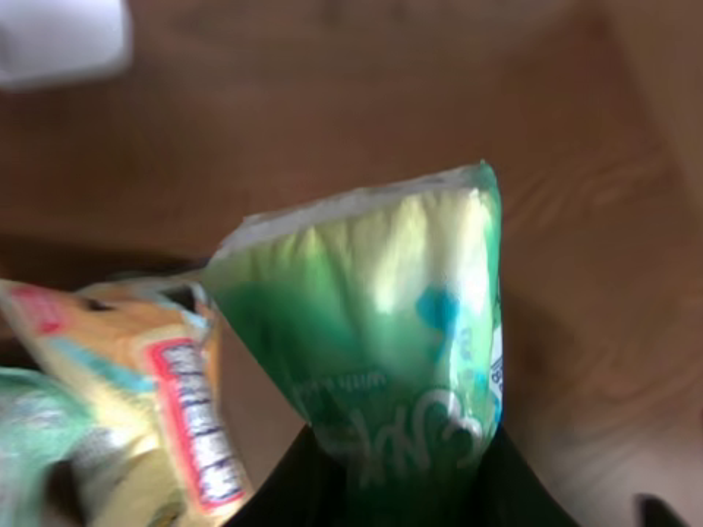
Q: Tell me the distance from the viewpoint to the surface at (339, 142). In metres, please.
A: 0.41 metres, roughly.
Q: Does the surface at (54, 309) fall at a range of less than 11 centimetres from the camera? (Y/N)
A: N
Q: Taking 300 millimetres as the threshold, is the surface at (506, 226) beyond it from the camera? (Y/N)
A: Y
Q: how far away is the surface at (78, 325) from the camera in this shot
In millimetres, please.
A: 233 millimetres from the camera.
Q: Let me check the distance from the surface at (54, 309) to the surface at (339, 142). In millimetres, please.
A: roughly 254 millimetres
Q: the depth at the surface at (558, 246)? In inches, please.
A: I'd say 20 inches.
